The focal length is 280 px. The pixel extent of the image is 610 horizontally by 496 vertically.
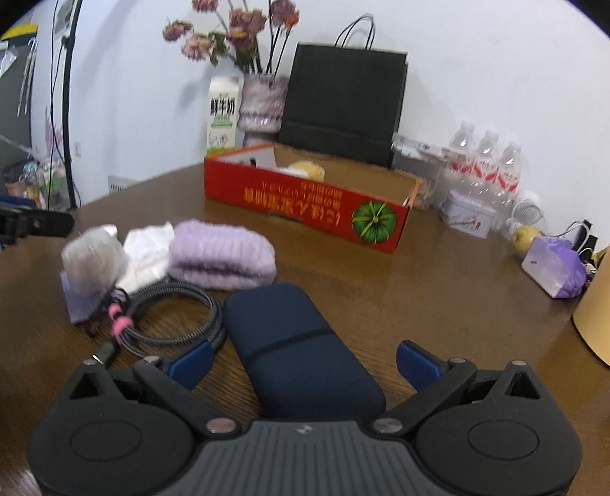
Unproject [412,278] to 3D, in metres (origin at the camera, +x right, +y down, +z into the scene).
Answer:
(0.130, 0.003, 0.327)

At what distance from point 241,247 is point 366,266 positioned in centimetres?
16.2

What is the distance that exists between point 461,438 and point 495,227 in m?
0.678

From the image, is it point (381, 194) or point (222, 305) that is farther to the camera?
point (381, 194)

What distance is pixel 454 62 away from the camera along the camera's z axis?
44.5cm

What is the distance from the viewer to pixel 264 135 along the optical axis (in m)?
0.612

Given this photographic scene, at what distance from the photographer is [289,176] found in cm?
37.1

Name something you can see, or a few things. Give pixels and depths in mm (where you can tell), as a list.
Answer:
- coiled braided cable (171, 316)
- dark blue case (297, 343): 180 mm

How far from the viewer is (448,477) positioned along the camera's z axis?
37mm

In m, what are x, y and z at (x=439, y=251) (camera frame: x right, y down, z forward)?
(0.207, -0.037, 0.404)

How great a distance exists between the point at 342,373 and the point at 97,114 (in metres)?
1.530

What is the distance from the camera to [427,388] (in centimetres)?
7.1

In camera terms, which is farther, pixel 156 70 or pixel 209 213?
pixel 156 70

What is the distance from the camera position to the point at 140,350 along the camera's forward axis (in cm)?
17.4

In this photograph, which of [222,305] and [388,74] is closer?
[222,305]

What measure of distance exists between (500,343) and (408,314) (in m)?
0.112

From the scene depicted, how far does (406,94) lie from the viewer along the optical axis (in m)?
0.535

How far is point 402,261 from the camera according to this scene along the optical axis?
35.7 cm
